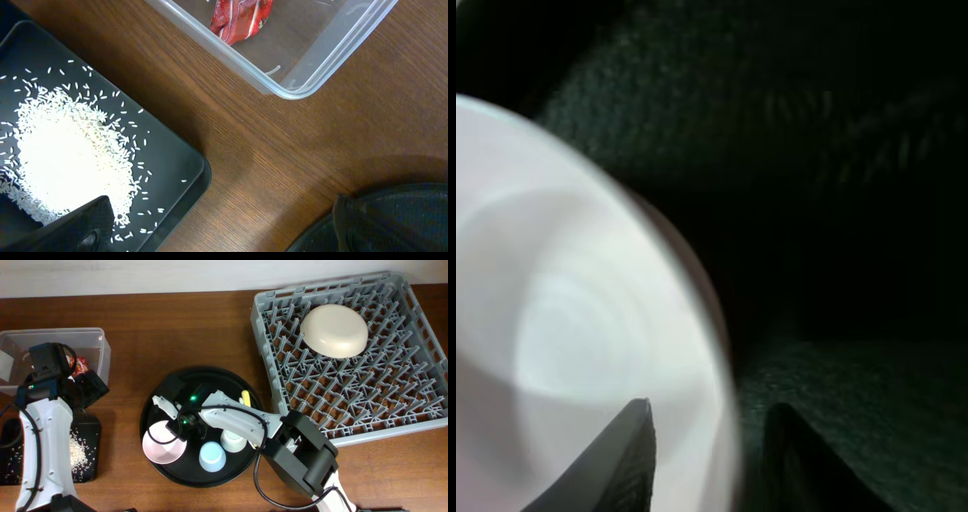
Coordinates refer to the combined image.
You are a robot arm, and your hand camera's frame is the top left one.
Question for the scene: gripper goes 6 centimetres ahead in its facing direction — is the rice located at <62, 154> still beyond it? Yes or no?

yes

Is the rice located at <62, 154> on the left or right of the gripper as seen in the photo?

left

